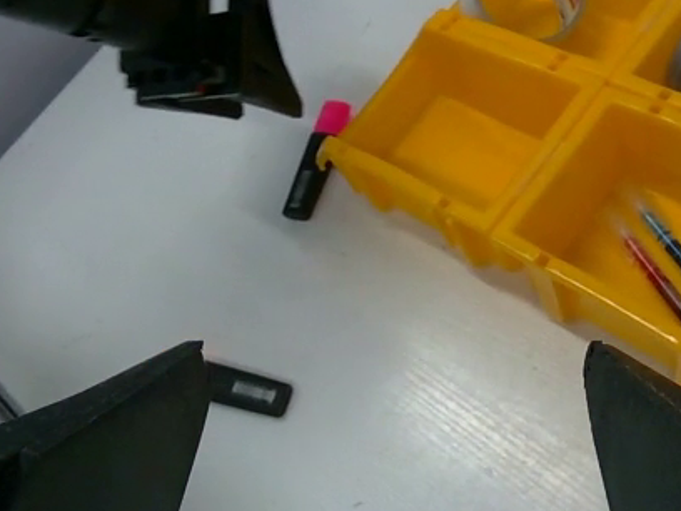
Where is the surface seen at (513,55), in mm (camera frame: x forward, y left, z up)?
(406, -109, 126)

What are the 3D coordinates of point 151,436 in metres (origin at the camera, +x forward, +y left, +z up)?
(0.122, 0.034, -0.033)

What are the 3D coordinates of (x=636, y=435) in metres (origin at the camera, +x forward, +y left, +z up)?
(0.107, -0.051, -0.031)

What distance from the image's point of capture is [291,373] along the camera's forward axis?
459 mm

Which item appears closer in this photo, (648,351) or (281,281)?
(648,351)

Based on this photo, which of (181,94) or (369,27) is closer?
(181,94)

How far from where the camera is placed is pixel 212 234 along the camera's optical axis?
0.551m

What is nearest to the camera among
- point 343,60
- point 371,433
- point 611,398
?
point 611,398

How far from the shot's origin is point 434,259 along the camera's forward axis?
1.487ft

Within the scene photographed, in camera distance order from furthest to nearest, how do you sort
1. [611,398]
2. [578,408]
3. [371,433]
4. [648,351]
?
[371,433], [578,408], [648,351], [611,398]

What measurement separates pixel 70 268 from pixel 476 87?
1.258 feet

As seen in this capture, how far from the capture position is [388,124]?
0.497 meters

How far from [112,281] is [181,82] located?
224mm

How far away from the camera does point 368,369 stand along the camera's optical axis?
0.435 metres

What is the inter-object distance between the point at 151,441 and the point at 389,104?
0.403 m

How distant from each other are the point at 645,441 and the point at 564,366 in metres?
0.292

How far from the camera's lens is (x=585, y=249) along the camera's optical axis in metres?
0.406

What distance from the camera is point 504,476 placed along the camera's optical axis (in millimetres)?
366

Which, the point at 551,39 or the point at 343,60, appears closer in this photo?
the point at 551,39

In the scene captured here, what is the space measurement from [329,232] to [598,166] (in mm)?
206

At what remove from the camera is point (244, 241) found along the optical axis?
1.752ft

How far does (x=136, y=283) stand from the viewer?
56.2 centimetres

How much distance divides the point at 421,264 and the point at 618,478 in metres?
0.340
